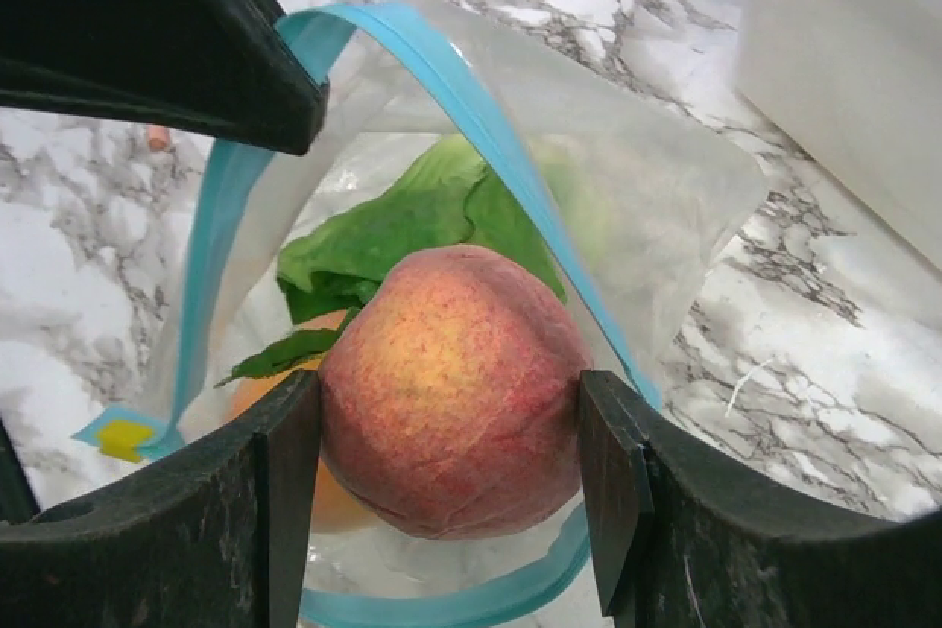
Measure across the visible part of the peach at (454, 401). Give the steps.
True size ≈ 6.4 cm
Endpoints: (454, 247), (454, 539)
Size in pixels = 539 - 247 = 292 px
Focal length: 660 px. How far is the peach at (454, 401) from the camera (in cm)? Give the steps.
Depth = focal length · true size / size in pixels = 660 · 6.4 / 292 = 14.5 cm
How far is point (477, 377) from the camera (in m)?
0.132
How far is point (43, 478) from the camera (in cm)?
33.3
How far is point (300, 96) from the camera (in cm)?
12.3
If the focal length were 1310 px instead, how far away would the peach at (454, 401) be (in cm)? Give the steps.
Depth = focal length · true size / size in pixels = 1310 · 6.4 / 292 = 28.7 cm
